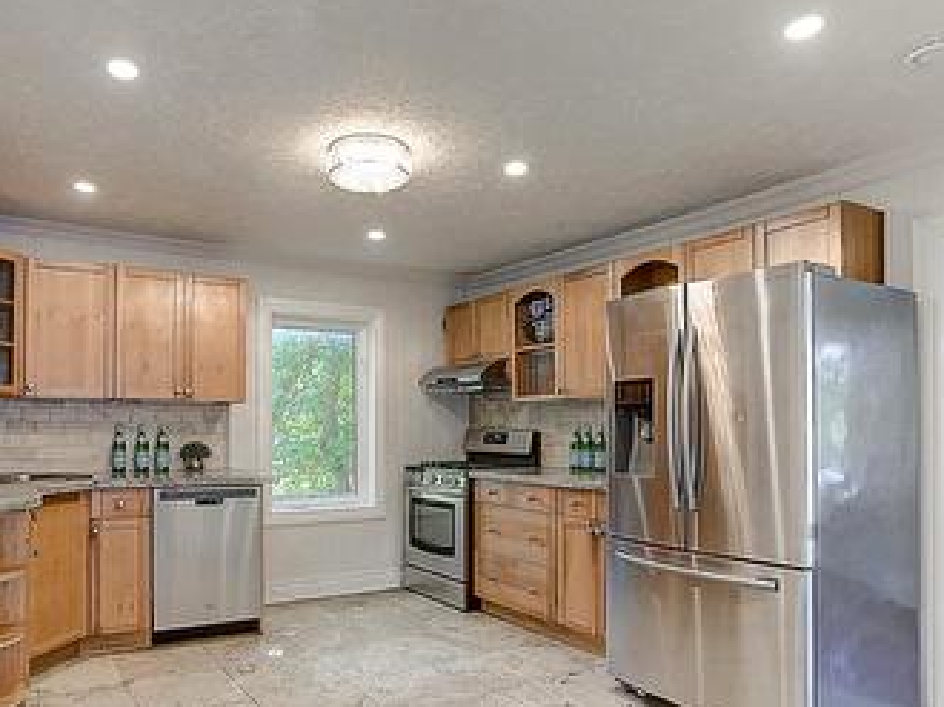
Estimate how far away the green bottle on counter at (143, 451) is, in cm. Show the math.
Opposite edges: (142, 425), (142, 477)
Actual size ≈ 33.8 cm
Size in pixels = 477 - 425 = 52 px
Focal length ≈ 730 px
Depth = focal length · actual size / size in pixels = 730 · 33.8 / 52 = 474.5 cm
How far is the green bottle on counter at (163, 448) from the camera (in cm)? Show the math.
Opposite edges: (163, 427), (162, 476)
Actual size ≈ 31.9 cm
Size in pixels = √((163 - 162)² + (476 - 427)²) = 49 px
Depth = focal length · actual size / size in pixels = 730 · 31.9 / 49 = 475.2 cm
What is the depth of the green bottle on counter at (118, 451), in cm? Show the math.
Opposite edges: (119, 424), (118, 478)
Actual size ≈ 34.3 cm
Size in pixels = √((119 - 118)² + (478 - 424)²) = 54 px
Depth = focal length · actual size / size in pixels = 730 · 34.3 / 54 = 463.7 cm
